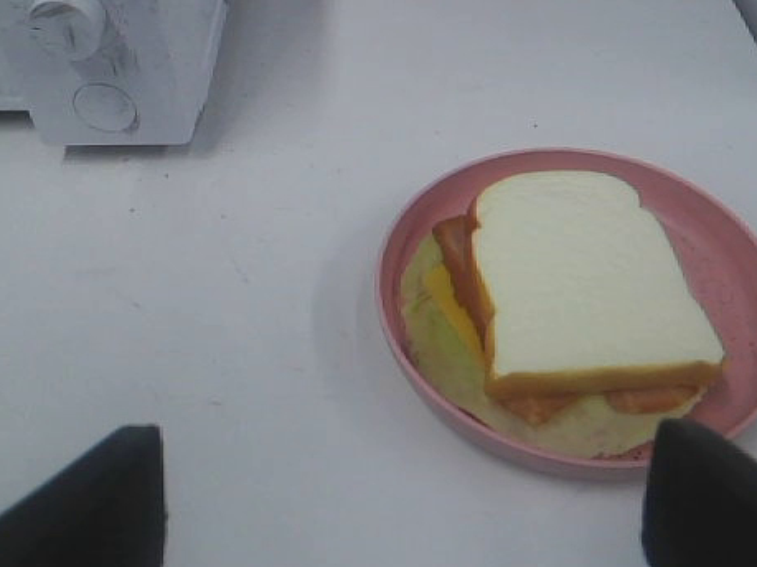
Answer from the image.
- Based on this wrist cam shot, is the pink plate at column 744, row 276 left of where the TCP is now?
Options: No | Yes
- No
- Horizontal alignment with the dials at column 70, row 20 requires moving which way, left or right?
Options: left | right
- left
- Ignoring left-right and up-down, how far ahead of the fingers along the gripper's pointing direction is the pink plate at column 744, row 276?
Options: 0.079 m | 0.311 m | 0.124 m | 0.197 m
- 0.311 m
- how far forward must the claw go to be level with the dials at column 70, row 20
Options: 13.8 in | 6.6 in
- 13.8 in
